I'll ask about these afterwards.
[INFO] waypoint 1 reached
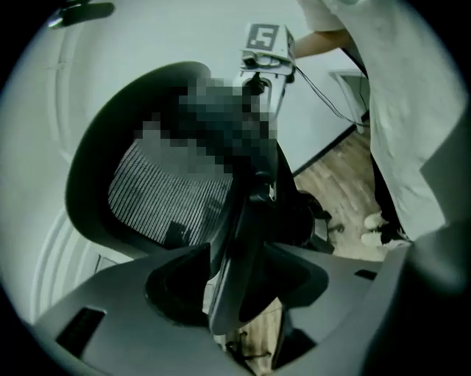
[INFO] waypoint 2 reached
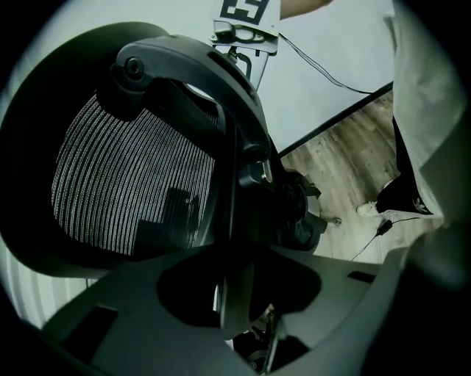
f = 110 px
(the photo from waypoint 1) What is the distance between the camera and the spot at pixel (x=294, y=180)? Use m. The depth is 1.22 m.
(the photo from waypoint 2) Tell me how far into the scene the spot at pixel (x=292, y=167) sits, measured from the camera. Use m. Approximately 1.07 m.
